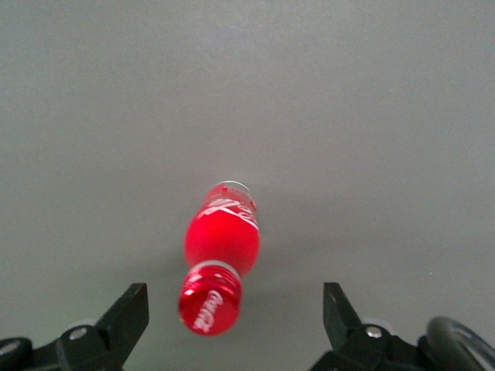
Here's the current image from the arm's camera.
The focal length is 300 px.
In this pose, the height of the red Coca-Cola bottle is 19.3 centimetres.
